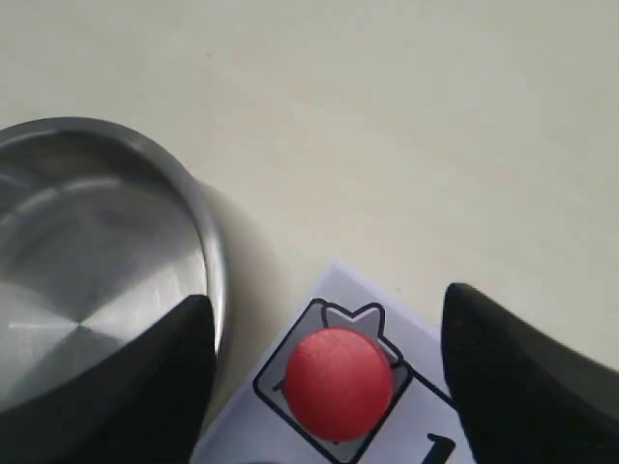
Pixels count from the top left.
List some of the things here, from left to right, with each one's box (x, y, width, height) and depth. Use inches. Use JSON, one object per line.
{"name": "metal bowl", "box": [0, 118, 226, 294], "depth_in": 9.6}
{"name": "white paper", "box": [192, 262, 282, 202], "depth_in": 8.0}
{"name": "red ball", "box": [284, 328, 109, 114], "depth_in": 5.8}

